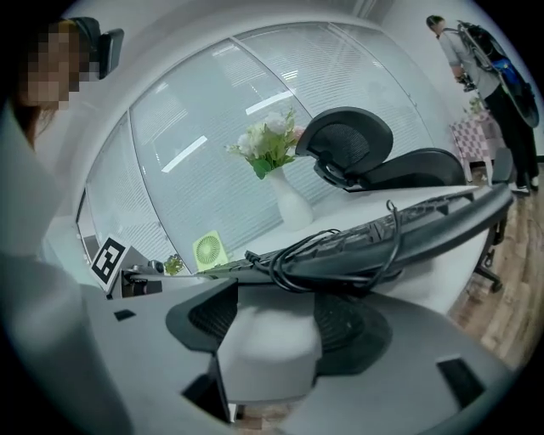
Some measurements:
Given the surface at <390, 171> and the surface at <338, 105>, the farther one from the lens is the surface at <338, 105>.
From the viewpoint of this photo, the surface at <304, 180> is 61.0 cm away.
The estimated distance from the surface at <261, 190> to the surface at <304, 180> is 22.0 cm.
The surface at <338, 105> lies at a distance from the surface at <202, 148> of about 79.2 cm.
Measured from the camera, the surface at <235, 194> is 61.2 cm away.
